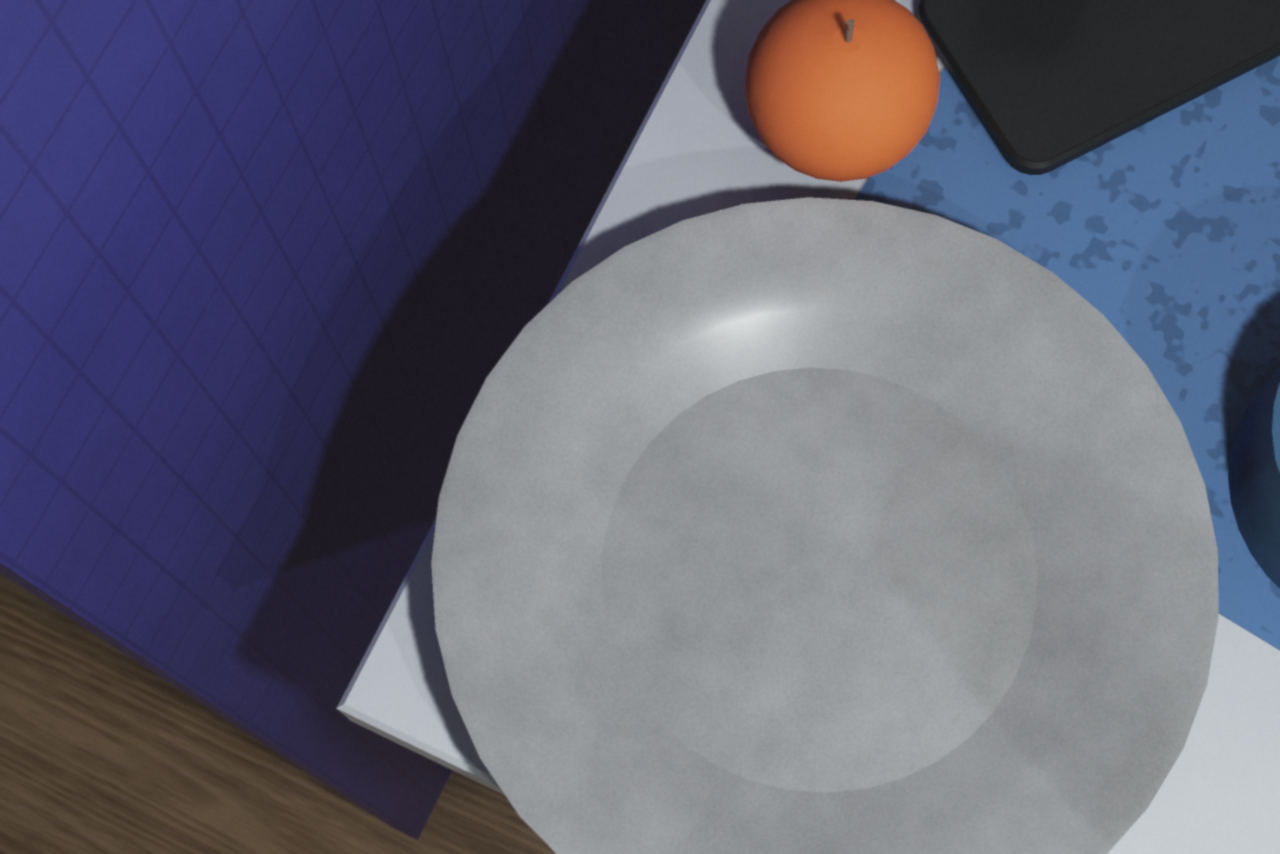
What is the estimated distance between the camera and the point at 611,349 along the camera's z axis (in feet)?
1.946

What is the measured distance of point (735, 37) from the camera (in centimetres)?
64.3

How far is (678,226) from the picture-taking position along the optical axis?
1.951ft

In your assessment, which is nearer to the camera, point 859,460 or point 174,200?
point 174,200

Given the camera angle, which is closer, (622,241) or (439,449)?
(622,241)

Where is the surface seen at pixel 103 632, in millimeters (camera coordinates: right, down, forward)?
(-169, 65, 594)

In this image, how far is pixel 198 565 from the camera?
2.098 feet

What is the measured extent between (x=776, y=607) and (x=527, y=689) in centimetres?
8.0

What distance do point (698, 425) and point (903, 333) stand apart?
0.234ft

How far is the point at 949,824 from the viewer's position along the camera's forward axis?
0.550m

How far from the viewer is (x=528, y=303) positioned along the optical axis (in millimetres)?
914

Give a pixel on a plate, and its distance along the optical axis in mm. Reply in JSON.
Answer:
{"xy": [824, 550], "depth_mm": 582}

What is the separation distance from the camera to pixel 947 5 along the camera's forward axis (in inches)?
24.96

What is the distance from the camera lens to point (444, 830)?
1231 millimetres

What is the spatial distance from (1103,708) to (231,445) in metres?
0.289

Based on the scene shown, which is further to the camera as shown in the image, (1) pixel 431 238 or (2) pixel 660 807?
(1) pixel 431 238

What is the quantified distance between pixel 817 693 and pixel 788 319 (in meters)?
0.119

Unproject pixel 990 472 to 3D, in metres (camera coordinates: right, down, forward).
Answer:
(0.109, 0.014, 0.588)
